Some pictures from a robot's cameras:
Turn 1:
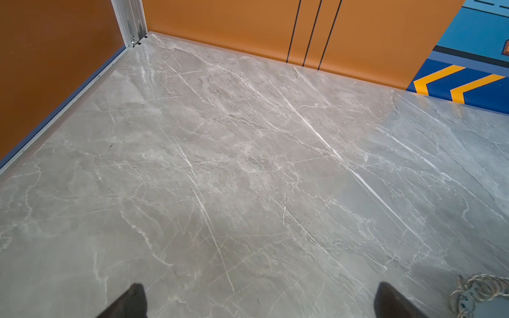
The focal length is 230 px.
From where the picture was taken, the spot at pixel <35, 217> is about 9.8 in away.
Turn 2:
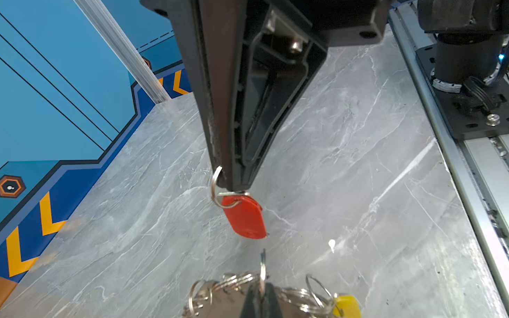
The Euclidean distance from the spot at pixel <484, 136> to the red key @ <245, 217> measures 11.5 in.
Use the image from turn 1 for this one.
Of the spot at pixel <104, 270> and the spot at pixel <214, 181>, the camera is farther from the spot at pixel <214, 181>.
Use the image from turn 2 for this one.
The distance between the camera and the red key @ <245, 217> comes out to 4.8 in.
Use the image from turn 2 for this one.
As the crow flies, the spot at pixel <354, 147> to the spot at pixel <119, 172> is 21.2 in.
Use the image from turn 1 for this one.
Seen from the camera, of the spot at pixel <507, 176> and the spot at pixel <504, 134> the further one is the spot at pixel <504, 134>.
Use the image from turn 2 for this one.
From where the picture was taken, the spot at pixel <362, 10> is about 3.6 in away.
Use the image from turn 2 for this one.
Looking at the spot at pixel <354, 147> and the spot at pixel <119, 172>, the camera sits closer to the spot at pixel <354, 147>.
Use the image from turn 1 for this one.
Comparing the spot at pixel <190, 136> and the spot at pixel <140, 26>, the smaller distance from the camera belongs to the spot at pixel <190, 136>.
